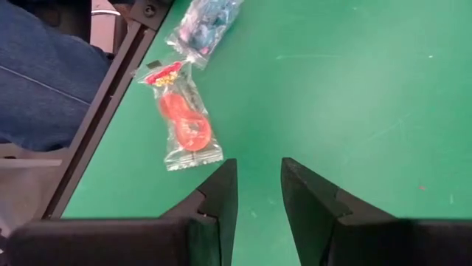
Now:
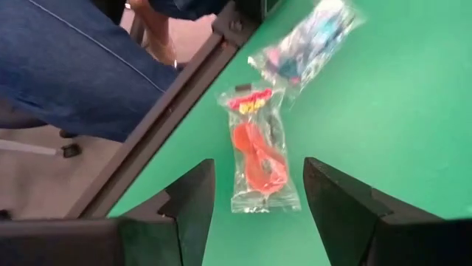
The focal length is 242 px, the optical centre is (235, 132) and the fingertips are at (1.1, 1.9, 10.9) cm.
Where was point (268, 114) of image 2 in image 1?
[184, 83]
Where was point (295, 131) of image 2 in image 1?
[210, 95]
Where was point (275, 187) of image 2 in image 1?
[200, 144]
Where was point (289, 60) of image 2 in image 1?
[193, 34]
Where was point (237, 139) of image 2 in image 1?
[163, 109]
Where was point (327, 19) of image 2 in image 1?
out of view
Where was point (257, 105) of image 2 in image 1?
[172, 77]
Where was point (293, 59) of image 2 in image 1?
[196, 33]
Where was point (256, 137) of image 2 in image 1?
[178, 104]
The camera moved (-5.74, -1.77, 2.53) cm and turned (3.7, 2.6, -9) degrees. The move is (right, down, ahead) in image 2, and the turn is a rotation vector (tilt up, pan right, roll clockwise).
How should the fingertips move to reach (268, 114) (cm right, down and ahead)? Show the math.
Match in image 1: (184, 83)
Lens distortion: small
Corrected for the turn = (184, 83) rotated by (-3.7, -2.6, 9) degrees = (180, 90)
Shift in x = 180 - 268 = -88 px
Pixels from centre = 180 - 235 = -55 px
Depth = (focal length · move right - pixels from centre · move ahead) / shift = (242 · (-5.74) - (-55) · 2.53) / (-88) = (-1389.08 - (-139.15)) / (-88) = -1249.93 / (-88) = 14.2 cm
Right of the camera = (x - centre x) · depth / focal length = (268 - 235) · 14.2 / 242 = 1.9 cm
Down from the camera = (y - centre y) · depth / focal length = (114 - 132) · 14.2 / 242 = -1.1 cm
Offset = (right, down, depth) - fingertips = (1.9, -1.1, 14.2) - (1.1, 1.9, 10.9) = (0.8, -3.0, 3.3) cm
If I closed now, would that point be between the fingertips? no
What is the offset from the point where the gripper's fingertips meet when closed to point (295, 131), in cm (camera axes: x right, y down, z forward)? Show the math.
Match in image 1: (210, 95)
Lens distortion: small
Corrected for the turn = (210, 95) rotated by (-3.7, -2.6, 9) degrees = (204, 106)
Shift in x = 204 - 295 = -91 px
Pixels from centre = 204 - 235 = -31 px
Depth = (focal length · move right - pixels from centre · move ahead) / shift = (242 · (-5.74) - (-31) · 2.53) / (-91) = (-1389.08 - (-78.43)) / (-91) = -1310.65 / (-91) = 14.4 cm
Right of the camera = (x - centre x) · depth / focal length = (295 - 235) · 14.4 / 242 = 3.6 cm
Down from the camera = (y - centre y) · depth / focal length = (131 - 132) · 14.4 / 242 = -0.1 cm
Offset = (right, down, depth) - fingertips = (3.6, -0.1, 14.4) - (1.1, 1.9, 10.9) = (2.5, -2.0, 3.5) cm
If I closed now, would that point be between the fingertips? no
